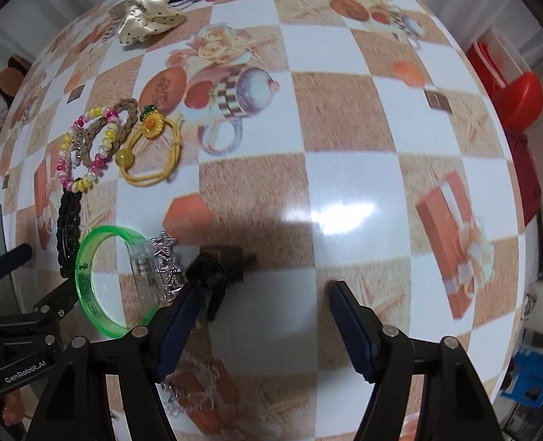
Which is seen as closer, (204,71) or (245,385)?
(245,385)

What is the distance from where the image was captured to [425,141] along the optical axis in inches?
5.08

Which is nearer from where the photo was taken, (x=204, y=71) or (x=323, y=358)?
(x=323, y=358)

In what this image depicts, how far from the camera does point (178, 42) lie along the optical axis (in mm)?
149

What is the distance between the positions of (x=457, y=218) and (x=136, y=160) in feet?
0.750

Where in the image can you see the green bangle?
[96,278]

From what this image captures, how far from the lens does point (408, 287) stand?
0.119 meters

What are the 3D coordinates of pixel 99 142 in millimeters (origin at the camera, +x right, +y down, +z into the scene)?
(-139, -65, 139)

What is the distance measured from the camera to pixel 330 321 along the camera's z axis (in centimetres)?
12.0

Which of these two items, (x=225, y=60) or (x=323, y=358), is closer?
(x=323, y=358)

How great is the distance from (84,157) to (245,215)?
15.0 cm

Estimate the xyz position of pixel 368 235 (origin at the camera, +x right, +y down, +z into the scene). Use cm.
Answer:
(5.6, 0.8, 12.4)

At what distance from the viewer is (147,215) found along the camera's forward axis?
13.1cm

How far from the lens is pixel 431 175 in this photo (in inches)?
4.97

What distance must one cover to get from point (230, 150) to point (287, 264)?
0.075 m

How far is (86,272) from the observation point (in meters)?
0.125

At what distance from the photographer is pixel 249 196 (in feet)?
0.425

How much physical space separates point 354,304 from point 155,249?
0.373ft
